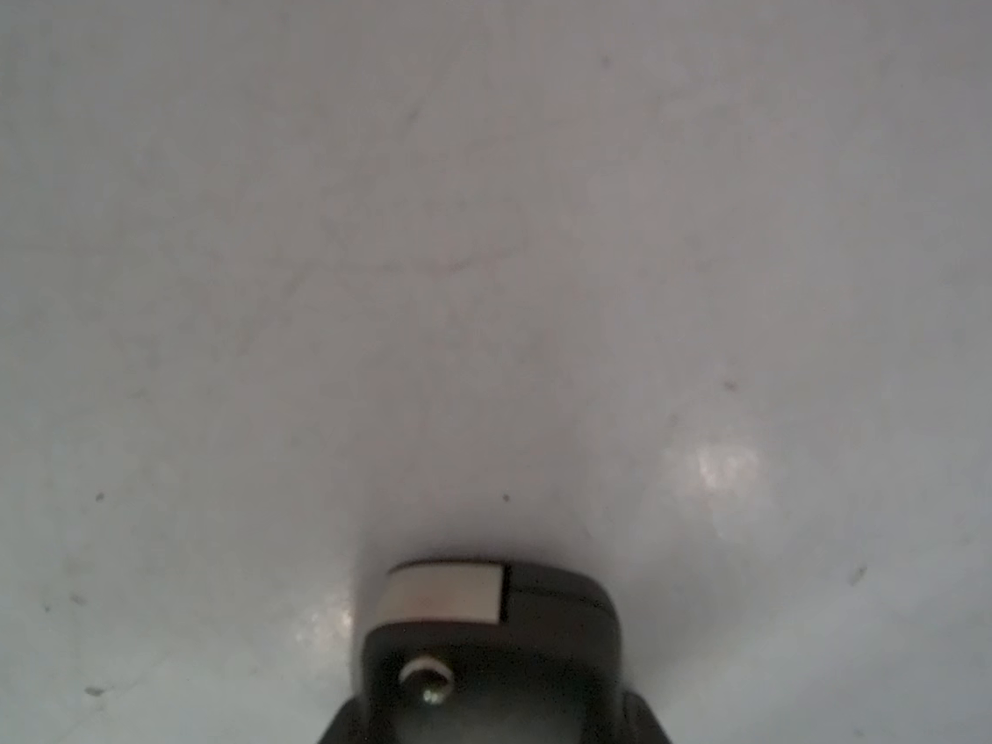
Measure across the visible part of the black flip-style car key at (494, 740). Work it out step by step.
True size ≈ 3.0 cm
Endpoints: (368, 740), (615, 740)
Apparent size = 615 - 368 = 247 px
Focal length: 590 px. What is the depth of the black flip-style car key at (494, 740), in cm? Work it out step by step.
Depth = focal length * true size / apparent size = 590 * 3.0 / 247 = 7.2 cm
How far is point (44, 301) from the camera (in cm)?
6.7
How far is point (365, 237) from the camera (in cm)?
6.4
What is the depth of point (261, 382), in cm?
7.1
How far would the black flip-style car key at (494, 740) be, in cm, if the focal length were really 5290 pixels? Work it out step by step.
Depth = focal length * true size / apparent size = 5290 * 3.0 / 247 = 64.3 cm
